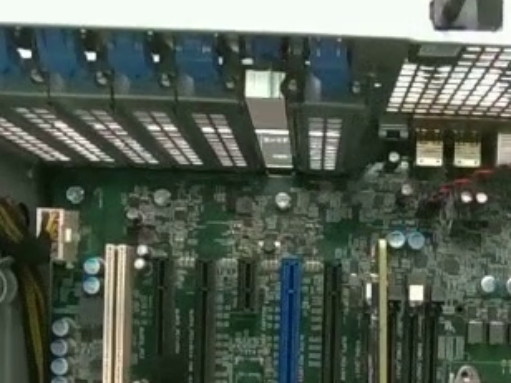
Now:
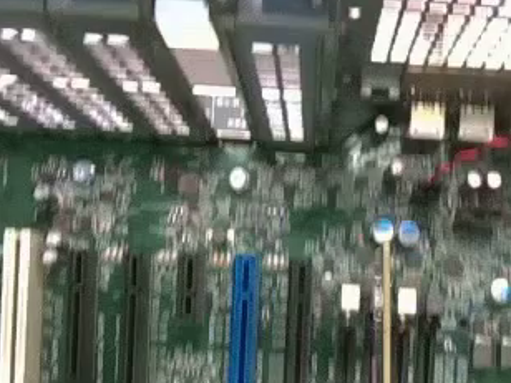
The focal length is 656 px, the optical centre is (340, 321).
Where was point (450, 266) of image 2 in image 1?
[448, 264]
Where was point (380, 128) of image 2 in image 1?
[393, 159]
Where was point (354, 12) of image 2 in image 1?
[377, 85]
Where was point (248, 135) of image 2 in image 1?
[290, 166]
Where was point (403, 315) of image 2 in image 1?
[413, 303]
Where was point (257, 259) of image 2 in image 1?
[300, 262]
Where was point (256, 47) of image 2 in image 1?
[312, 119]
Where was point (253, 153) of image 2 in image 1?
[293, 179]
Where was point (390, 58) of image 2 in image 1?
[401, 109]
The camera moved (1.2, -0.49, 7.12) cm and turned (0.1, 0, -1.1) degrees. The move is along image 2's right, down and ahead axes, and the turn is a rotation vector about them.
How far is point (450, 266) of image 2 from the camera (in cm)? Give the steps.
In image 1: (448, 264)
Lens distortion: small
With the camera's turn undone = (448, 264) rotated by (-0.1, 0, 1.1) degrees = (449, 267)
Shift in x = 449 - 450 = -1 px, too small to triangulate
Depth by eye ≈ 25.4 cm
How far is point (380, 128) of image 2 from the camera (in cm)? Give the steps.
In image 1: (393, 159)
Lens distortion: small
With the camera's turn undone = (393, 159) rotated by (-0.1, 0, 1.1) degrees = (396, 161)
Shift in y = 161 - 128 = 33 px
Pixels from centre = 161 - 321 = -160 px
Depth = (focal length * move down - pixels from centre * move ahead) / shift = (656 * (-0.49) - (-160) * 7.12) / 33 = (-321.44 - (-1139.2)) / 33 = 817.76 / 33 = 24.8 cm
